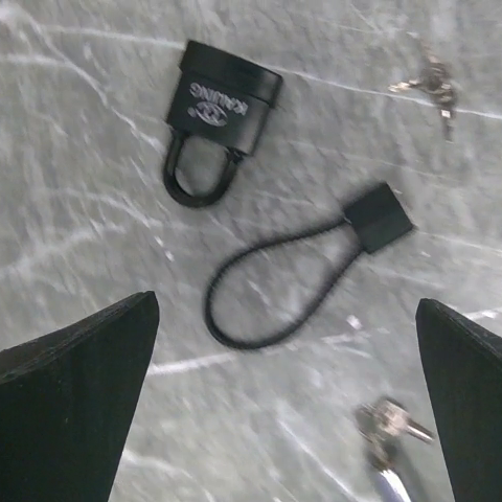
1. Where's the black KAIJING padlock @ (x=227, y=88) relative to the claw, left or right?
Left for the black KAIJING padlock @ (x=227, y=88).
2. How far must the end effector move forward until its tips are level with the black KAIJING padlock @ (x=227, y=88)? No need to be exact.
The black KAIJING padlock @ (x=227, y=88) is 14cm ahead.
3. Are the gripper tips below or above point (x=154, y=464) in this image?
In the image, the gripper tips are above point (x=154, y=464).
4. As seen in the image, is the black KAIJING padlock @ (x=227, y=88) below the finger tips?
No.
